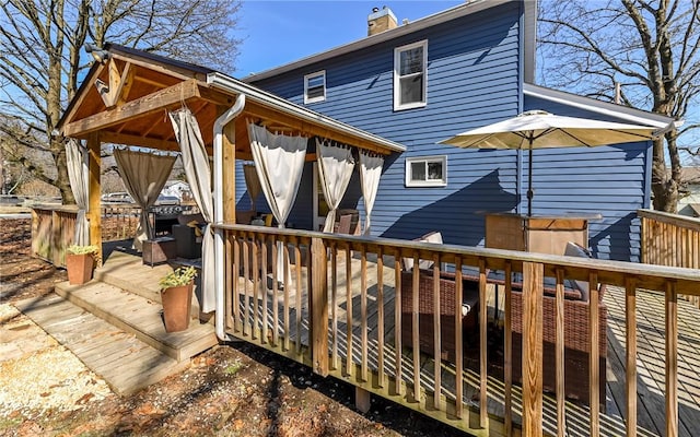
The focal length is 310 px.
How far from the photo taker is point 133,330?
11.3 ft

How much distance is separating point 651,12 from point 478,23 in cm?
701

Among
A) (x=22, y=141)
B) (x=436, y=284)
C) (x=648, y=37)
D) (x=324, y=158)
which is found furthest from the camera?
(x=648, y=37)

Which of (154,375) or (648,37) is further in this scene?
(648,37)

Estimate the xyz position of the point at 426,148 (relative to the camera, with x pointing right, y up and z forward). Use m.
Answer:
(1.68, 1.56, 6.82)

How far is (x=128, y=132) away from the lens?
5656 millimetres

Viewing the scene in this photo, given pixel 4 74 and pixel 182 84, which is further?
pixel 4 74

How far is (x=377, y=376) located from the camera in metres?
2.27

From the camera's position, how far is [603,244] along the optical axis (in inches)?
212

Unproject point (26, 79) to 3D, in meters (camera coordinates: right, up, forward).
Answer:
(-8.51, 3.67, 8.11)

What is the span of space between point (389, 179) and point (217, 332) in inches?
202

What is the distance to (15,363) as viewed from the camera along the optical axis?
3055mm

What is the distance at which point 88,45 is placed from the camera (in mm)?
4082

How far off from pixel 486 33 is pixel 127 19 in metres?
10.3

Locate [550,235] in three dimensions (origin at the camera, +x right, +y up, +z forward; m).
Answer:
(2.74, -0.23, 4.21)

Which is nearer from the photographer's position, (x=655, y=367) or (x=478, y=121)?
(x=655, y=367)

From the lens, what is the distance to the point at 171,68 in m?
3.37

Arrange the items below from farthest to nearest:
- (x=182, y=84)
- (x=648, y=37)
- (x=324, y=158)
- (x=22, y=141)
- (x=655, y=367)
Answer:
(x=648, y=37) → (x=22, y=141) → (x=324, y=158) → (x=182, y=84) → (x=655, y=367)

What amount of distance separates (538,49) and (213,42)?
12506mm

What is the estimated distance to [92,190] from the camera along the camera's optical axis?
17.3ft

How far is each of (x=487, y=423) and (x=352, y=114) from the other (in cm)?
720

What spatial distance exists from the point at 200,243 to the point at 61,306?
2.04m

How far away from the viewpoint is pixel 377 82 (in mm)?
7387
